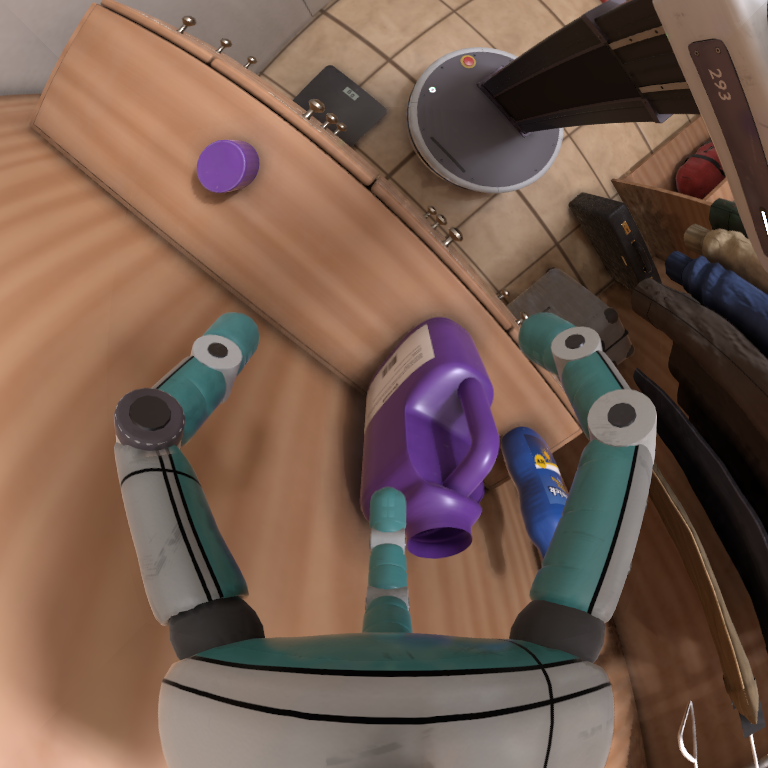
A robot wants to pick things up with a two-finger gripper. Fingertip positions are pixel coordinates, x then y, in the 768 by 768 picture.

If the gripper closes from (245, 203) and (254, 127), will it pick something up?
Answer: Yes

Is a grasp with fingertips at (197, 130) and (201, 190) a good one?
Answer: No

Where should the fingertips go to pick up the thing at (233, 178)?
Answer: [[232, 199], [233, 131]]

